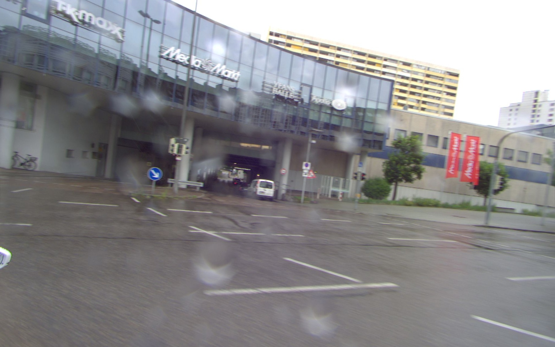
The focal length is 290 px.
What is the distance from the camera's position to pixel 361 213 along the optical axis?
61.8 feet

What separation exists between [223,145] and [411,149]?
819 inches

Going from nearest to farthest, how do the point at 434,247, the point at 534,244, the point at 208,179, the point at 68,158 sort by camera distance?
the point at 434,247, the point at 534,244, the point at 68,158, the point at 208,179

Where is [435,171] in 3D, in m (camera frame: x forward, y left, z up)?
(38.31, -21.08, 1.24)

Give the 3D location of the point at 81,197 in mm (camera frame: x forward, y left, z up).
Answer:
(10373, 7185, -569)

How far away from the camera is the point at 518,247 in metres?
10.6

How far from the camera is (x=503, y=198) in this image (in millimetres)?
40314

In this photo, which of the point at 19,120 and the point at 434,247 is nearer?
the point at 434,247

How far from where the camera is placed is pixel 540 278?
20.3 ft

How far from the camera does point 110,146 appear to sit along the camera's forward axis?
3048 centimetres

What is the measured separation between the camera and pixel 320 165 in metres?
35.6

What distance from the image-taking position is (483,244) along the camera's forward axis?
10257mm

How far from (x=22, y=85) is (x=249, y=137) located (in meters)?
19.5

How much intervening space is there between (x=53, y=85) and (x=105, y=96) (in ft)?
9.39

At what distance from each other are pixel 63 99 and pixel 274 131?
1661cm

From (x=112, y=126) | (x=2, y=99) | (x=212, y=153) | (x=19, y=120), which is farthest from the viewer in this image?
(x=212, y=153)

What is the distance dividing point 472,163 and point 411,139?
725cm

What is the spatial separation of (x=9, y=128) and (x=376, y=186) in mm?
29243

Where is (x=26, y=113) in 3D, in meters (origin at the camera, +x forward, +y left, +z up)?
(19.19, 17.00, 4.36)

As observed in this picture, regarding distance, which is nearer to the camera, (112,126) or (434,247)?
(434,247)

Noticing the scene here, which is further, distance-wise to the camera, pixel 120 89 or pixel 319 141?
pixel 319 141

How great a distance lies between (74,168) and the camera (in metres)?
24.5

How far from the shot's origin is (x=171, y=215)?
28.1ft
